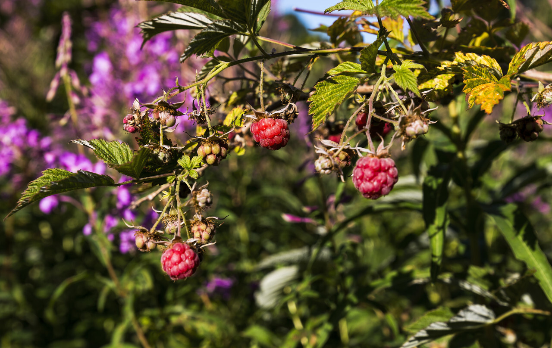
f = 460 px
1. Estimate how far the ripe red raspberry @ (374, 176) lies from the yellowing leaf with green veins @ (484, 86) in the physical scene. Give it in cm.
Approximately 5.8 cm
2. To pick up the ripe red raspberry @ (374, 176), how wide is it across in cm?
Approximately 1.7 cm
3. What's the distance from my viewpoint to the sunlit leaf @ (59, 184) in cm?
Approximately 16.9 cm
4. Which has more distance from the camera: the large green leaf @ (436, 212) or the yellowing leaf with green veins @ (484, 86)?
The large green leaf
